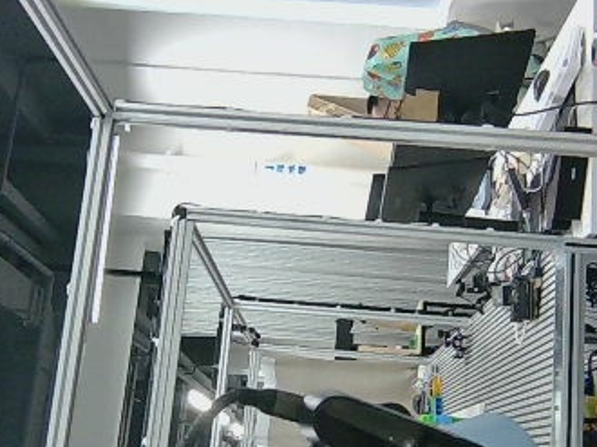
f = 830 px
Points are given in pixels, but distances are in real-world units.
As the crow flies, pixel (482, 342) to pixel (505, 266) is 40 cm.
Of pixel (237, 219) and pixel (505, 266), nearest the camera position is pixel (237, 219).
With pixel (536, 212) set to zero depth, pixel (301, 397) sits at -187 cm.
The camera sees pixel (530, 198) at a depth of 229 cm.
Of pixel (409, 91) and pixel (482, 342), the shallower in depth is pixel (409, 91).
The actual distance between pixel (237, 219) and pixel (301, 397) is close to 170 cm.
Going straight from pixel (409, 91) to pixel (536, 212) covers 46 cm.
